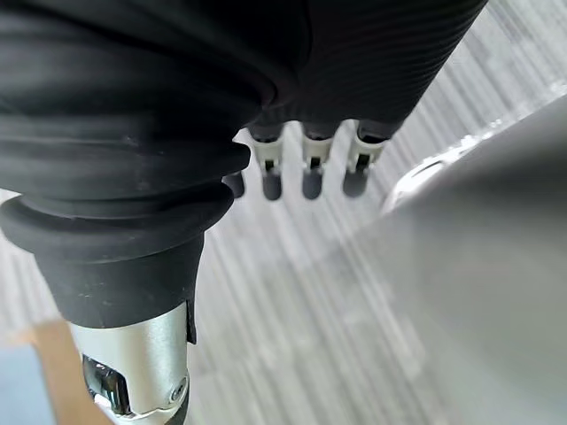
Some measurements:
When the spot at pixel (480, 105) and the spot at pixel (106, 392) are compared by camera distance, the farther is the spot at pixel (480, 105).
The spot at pixel (297, 358) has a depth from the camera of 0.64 meters.
Of the spot at pixel (290, 84) and the spot at pixel (202, 404), the more distant from the viewpoint is the spot at pixel (202, 404).
The spot at pixel (89, 369) is at a depth of 0.08 meters.
The spot at pixel (98, 326) lies at roughly 0.07 meters from the camera.
Measured point to point, the spot at pixel (98, 326) and the spot at pixel (89, 369) are 0.02 meters apart.
The vector from the spot at pixel (297, 358) to the spot at pixel (290, 84) has a length of 0.68 meters.
